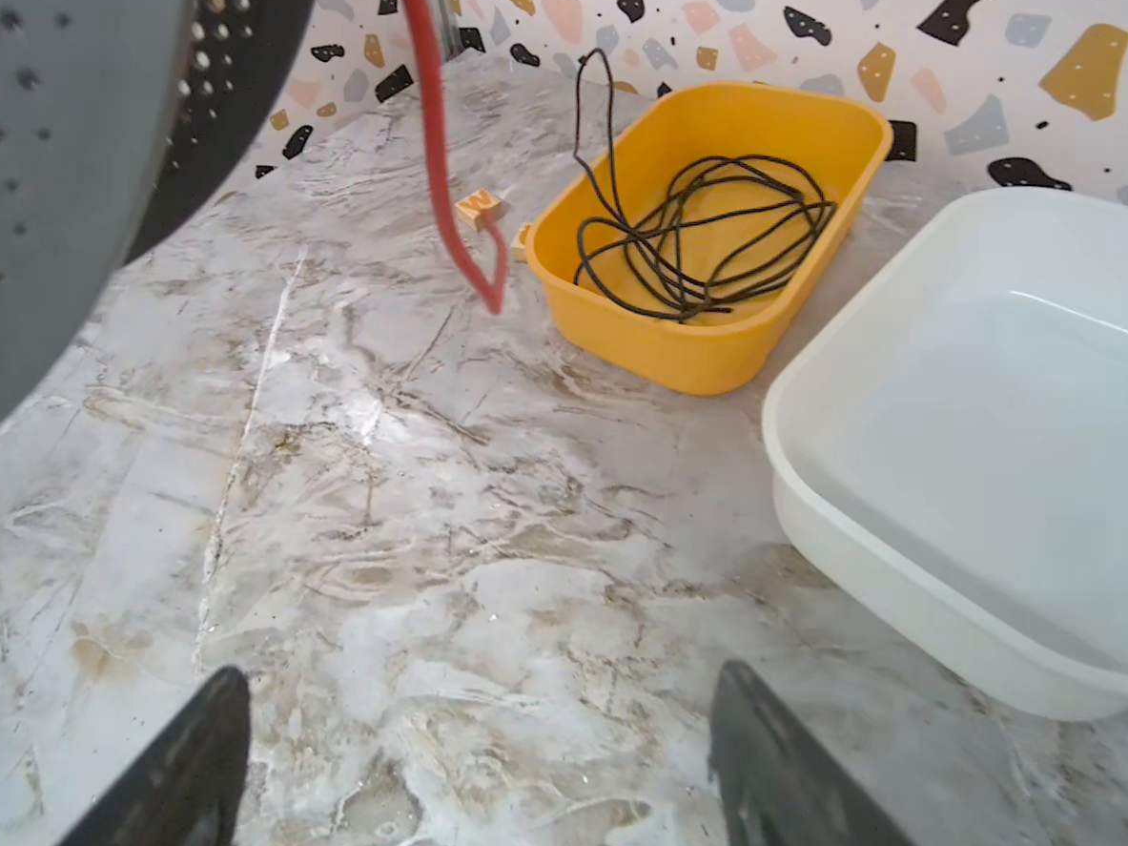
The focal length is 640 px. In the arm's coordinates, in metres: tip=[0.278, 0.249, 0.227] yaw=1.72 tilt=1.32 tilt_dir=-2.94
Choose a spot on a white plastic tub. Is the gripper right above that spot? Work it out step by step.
White plastic tub: pixel (1064, 434)
Spot straight below the gripper: below the image
Gap right in the image ≈ 0.258 m
Gap up in the image ≈ 0.168 m
Image right, in the arm's axes = (cos(yaw), sin(yaw)) = (cos(1.72), sin(1.72)) = (-0.149, 0.989)
Image up, in the arm's axes = (-sin(yaw), cos(yaw)) = (-0.989, -0.149)
Move = gap right × image right + gap up × image up = 0.258 × (-0.149, 0.989) + 0.168 × (-0.989, -0.149) = (-0.205, 0.230) m
Target = tip + move = (0.278, 0.249) + (-0.205, 0.230) = (0.073, 0.479) m
Length of the move = √((-0.205)² + 0.230²) = 0.308 m
Lined up (within 0.02 m)? 0.308 ≥ 0.02, so no
